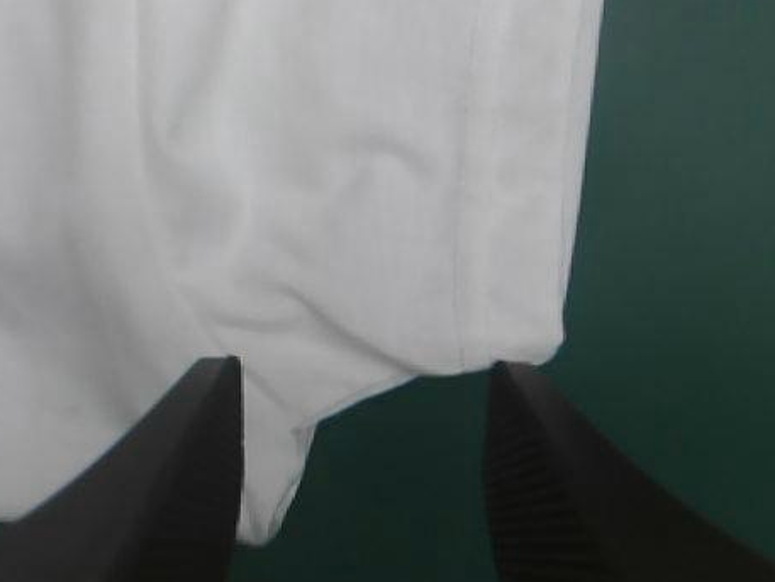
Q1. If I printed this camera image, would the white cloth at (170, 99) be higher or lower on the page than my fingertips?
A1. Higher

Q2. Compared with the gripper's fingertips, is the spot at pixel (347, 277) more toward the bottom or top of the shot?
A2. Top

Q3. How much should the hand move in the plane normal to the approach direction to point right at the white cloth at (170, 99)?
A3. 0.043 metres to the left, 0.028 metres up

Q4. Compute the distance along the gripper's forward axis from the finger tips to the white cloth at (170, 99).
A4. Around 0.079 metres

